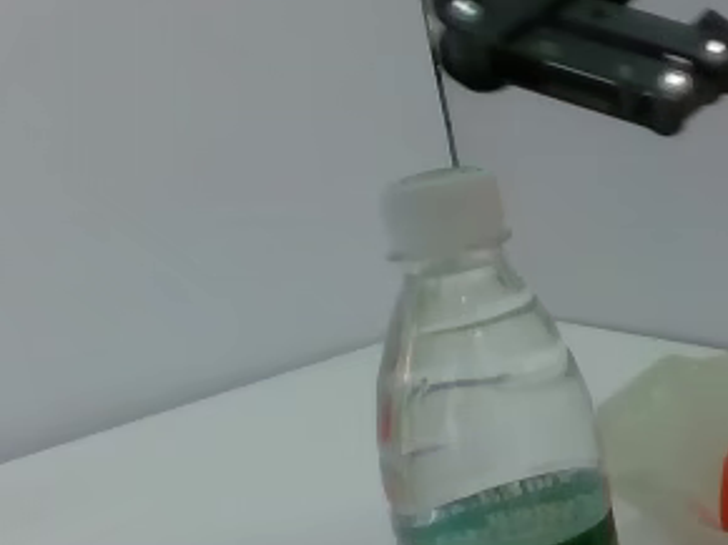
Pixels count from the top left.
Question: Can you see whether the surface at (493,508) or the surface at (315,46) is farther from the camera? Answer in JSON.
Answer: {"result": "surface at (315,46)"}

Question: Can you see whether the surface at (458,121) or the surface at (679,262) is farther from the camera? Answer in JSON.
Answer: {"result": "surface at (458,121)"}

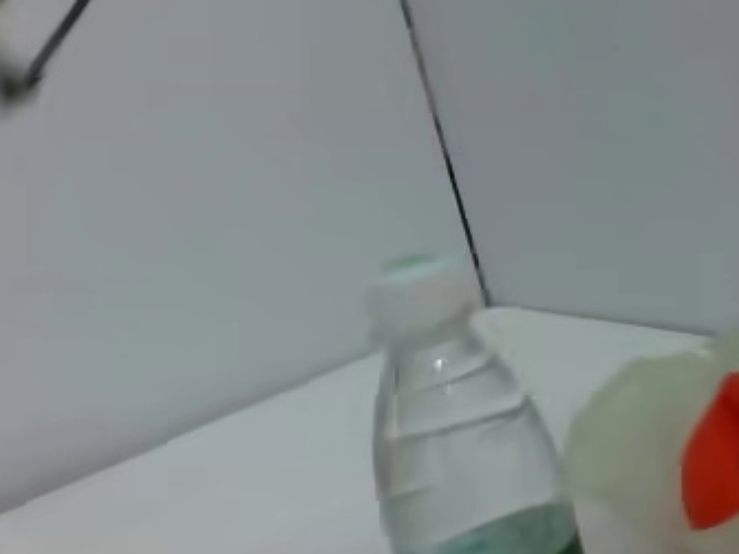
Question: Can you see whether the pale fruit plate at (640,418) or the surface at (76,67) is farther from the camera? Answer in JSON.
Answer: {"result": "surface at (76,67)"}

Question: Can you see whether the surface at (643,40) or the surface at (186,100) is farther from the camera? Answer in JSON.
Answer: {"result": "surface at (186,100)"}

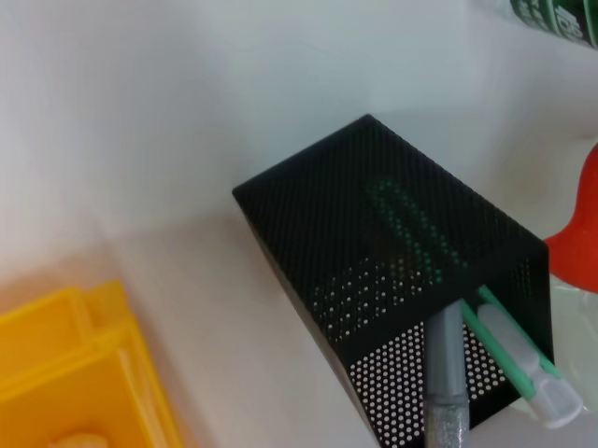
Question: Can you see whether the surface at (228,143) or the surface at (534,398) is farther from the camera? Answer in JSON.
Answer: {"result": "surface at (228,143)"}

Question: Can you see whether the surface at (149,52) or the surface at (357,39) is farther from the camera? Answer in JSON.
Answer: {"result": "surface at (357,39)"}

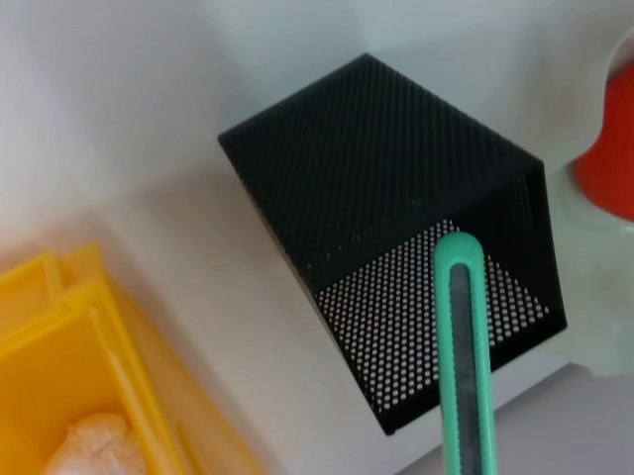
Question: Can you see whether the surface at (136,85) or the surface at (279,449) is farther from the camera? Answer in JSON.
Answer: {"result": "surface at (279,449)"}

Question: Can you see whether the surface at (142,398) or the surface at (228,106) is farther from the camera? Answer in JSON.
Answer: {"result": "surface at (228,106)"}

